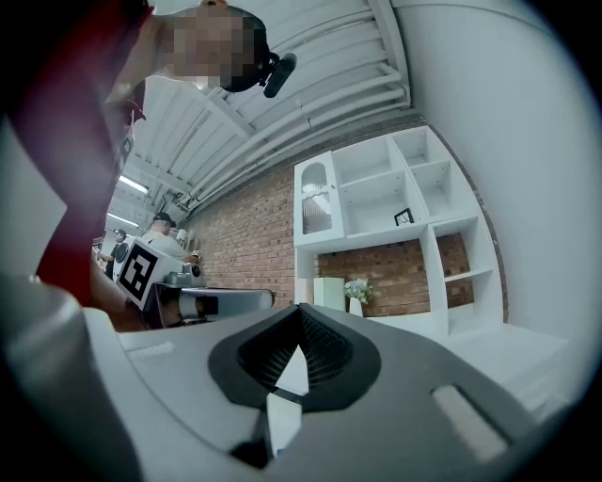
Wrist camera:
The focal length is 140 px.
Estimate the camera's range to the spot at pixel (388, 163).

~92.1 centimetres

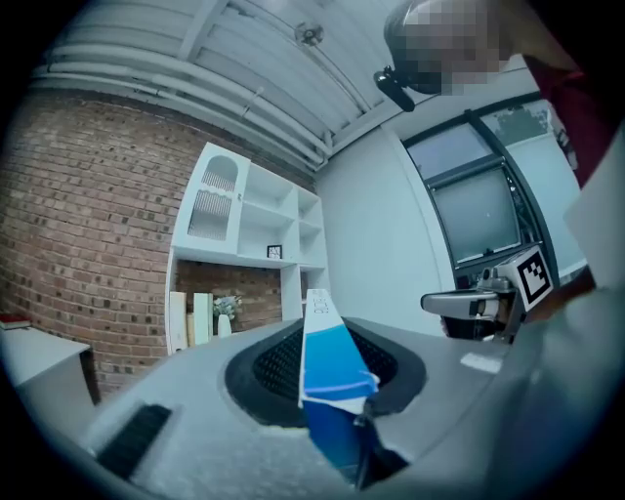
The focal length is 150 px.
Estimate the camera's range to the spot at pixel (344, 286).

~134.2 centimetres

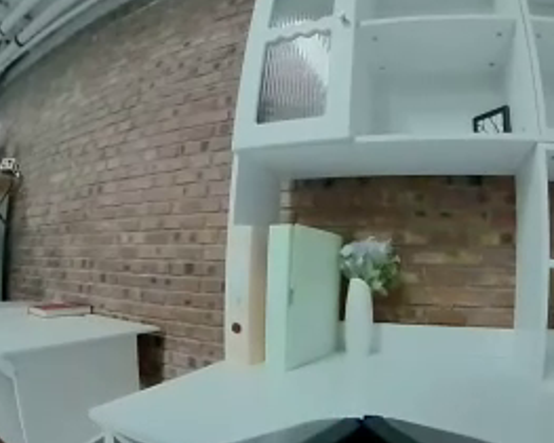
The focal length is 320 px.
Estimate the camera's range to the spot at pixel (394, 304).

~85.7 centimetres

